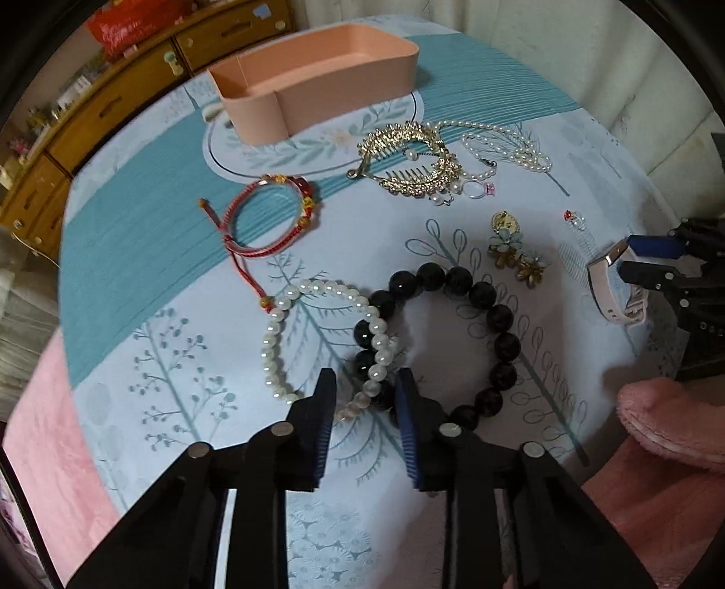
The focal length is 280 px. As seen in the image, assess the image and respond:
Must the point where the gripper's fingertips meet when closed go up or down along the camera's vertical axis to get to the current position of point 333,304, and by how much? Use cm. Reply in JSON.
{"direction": "up", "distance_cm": 3.6}

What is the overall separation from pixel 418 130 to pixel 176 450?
0.276m

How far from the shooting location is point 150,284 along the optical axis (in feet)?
0.522

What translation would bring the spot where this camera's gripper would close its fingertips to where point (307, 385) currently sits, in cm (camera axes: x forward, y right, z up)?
(0.8, -2.7, -0.6)

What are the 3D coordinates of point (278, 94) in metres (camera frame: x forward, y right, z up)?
(0.146, -0.057, 0.148)

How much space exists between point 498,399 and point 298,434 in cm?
10.1

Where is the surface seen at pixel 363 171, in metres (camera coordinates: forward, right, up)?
(0.172, 0.002, 0.091)

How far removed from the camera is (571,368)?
0.436ft

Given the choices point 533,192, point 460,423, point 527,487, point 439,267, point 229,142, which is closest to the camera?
point 527,487

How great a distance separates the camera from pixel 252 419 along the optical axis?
13.4cm

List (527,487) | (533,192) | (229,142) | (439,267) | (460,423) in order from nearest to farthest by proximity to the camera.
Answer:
(527,487) < (460,423) < (439,267) < (533,192) < (229,142)

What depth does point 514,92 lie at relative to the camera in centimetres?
20.7

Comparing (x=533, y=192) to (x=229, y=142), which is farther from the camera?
(x=229, y=142)

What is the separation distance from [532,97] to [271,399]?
387 millimetres

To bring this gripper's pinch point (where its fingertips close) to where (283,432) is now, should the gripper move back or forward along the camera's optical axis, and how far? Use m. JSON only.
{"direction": "back", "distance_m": 0.055}

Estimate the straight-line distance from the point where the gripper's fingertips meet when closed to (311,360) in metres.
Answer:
0.029

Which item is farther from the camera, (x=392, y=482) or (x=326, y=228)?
(x=326, y=228)

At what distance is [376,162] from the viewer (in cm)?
17.5

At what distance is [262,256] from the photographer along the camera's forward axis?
0.521ft

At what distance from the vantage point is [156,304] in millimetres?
155

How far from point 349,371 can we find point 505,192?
0.521 feet

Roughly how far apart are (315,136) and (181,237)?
12.7 cm

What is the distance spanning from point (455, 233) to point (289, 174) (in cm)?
11.9

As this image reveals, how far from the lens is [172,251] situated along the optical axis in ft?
0.542

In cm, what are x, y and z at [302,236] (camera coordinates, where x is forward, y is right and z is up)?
(16.1, -3.5, 4.3)

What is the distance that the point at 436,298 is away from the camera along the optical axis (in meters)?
0.148

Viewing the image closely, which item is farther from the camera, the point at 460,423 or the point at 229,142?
the point at 229,142
